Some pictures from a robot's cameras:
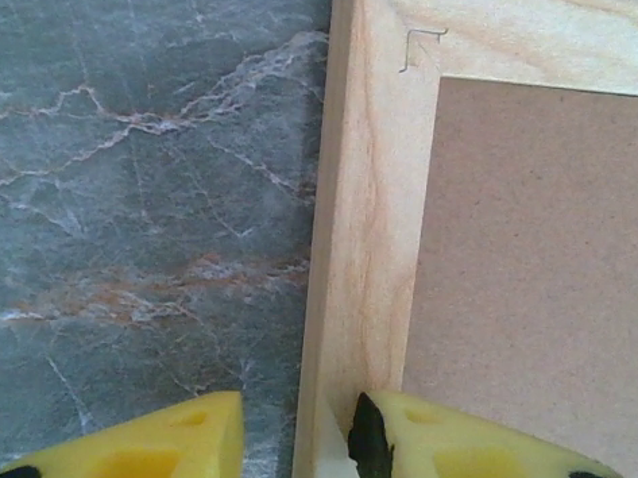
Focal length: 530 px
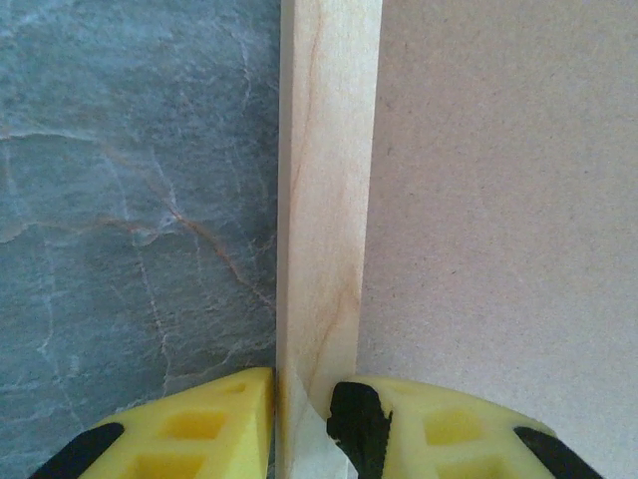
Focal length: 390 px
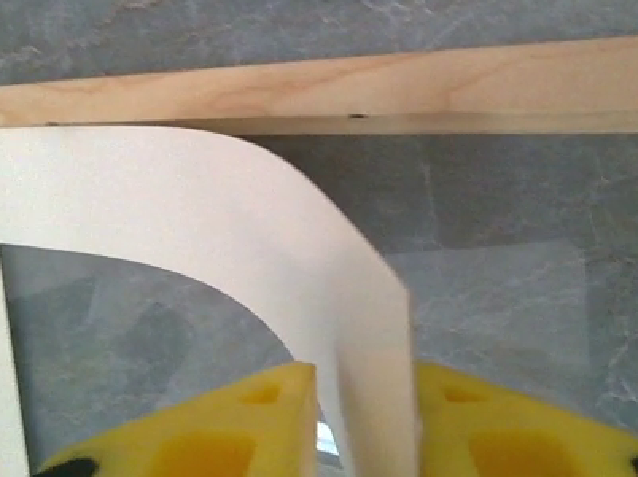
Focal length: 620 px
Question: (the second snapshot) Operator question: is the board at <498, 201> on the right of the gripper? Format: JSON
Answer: {"estimate": true}

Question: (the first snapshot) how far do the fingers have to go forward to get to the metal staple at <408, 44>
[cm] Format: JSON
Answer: {"estimate_cm": 1.6}

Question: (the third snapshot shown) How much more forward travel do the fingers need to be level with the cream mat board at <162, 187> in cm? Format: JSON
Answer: {"estimate_cm": 10.7}

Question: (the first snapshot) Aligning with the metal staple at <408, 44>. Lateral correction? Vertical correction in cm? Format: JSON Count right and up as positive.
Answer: {"right_cm": 1.6, "up_cm": 6.0}

